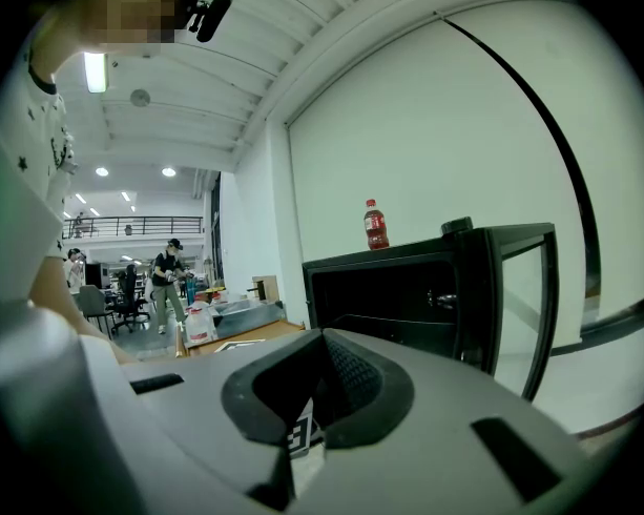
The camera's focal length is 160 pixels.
Q1. What depth would a depth sensor at the camera report for point (312,291)?
A1. 41.3 cm

Q2. Work out which of point (426,207) and point (231,315) is closer to the camera.
A2. point (426,207)

Q3. What distance separates point (360,150) from the camera?
A3. 86.5 cm

Q4. Tell me the distance between point (231,315) and point (426,207).
A4. 124.8 cm

Q5. Could you estimate how much farther point (211,268) is from the camera than point (228,156)?
A5. 259.7 cm

Q6. Taking 400 cm as the threshold, is point (231,294) beyond it from the camera? True or false?
A6. false

Q7. Between point (211,268) and point (312,291), what's the distance?
A7. 543.3 cm

